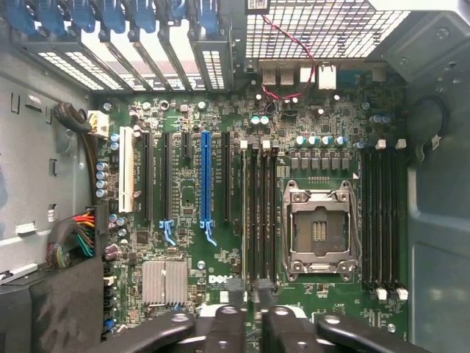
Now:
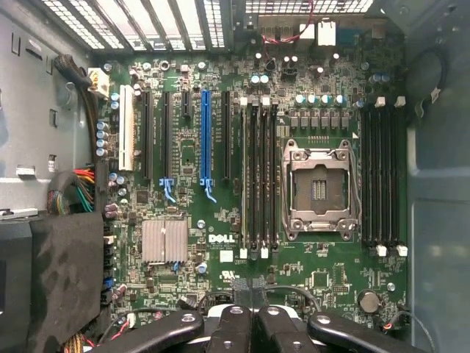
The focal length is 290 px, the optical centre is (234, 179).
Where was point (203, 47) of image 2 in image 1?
[203, 87]
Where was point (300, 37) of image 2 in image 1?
[301, 80]
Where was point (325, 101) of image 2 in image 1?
[326, 142]
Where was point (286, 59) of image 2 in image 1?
[287, 101]
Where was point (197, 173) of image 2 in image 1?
[198, 214]
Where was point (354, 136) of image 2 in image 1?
[354, 176]
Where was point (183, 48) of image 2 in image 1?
[183, 88]
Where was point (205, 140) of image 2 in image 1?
[206, 181]
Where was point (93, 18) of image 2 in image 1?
[90, 66]
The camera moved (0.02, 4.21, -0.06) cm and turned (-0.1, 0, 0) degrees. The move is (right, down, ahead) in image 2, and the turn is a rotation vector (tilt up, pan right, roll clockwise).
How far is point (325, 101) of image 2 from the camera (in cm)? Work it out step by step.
Match in image 1: (326, 142)
Lens distortion: small
With the camera's turn undone = (326, 142) rotated by (0.1, 0, 0) degrees = (326, 141)
Parallax in y = 141 - 101 = 40 px
Pixels from centre = 141 - 179 = -38 px
Depth = (focal length * move down - pixels from centre * move ahead) / parallax = (290 * 4.21 - (-38) * (-0.06)) / 40 = (1220.9 - 2.28) / 40 = 1218.62 / 40 = 30.5 cm
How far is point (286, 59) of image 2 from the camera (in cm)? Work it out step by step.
Match in image 1: (287, 101)
Lens distortion: small
With the camera's turn undone = (287, 101) rotated by (0.1, 0, 0) degrees = (287, 100)
Parallax in y = 100 - 59 = 41 px
Pixels from centre = 100 - 179 = -79 px
Depth = (focal length * move down - pixels from centre * move ahead) / parallax = (290 * 4.21 - (-79) * (-0.06)) / 41 = (1220.9 - 4.74) / 41 = 1216.16 / 41 = 29.7 cm
